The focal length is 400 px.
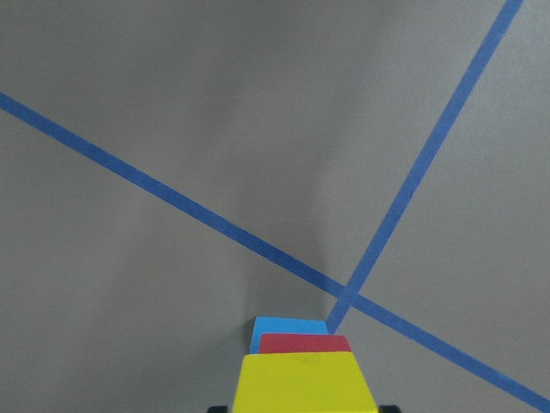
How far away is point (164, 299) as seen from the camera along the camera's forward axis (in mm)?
283

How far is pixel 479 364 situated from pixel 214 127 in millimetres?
251

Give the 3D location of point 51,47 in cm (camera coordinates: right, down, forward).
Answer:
(-15.3, -10.9, 27.1)

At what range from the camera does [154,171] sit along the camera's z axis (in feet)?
0.908

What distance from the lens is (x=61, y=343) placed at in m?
0.286

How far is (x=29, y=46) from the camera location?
0.890 ft

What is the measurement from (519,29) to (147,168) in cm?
26.9

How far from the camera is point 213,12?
0.268m

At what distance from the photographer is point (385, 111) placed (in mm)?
272

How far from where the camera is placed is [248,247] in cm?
28.0

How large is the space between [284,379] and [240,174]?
14.6 cm

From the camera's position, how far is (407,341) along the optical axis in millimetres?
283

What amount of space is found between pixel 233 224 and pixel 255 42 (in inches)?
4.91

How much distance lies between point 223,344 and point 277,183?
0.396 feet

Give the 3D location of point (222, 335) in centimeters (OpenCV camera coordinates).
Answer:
(-3.8, 9.0, 28.4)

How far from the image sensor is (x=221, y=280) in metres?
0.281

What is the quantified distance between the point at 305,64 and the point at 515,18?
14.3 cm

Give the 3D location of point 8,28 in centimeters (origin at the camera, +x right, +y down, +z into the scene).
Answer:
(-18.2, -12.3, 27.1)
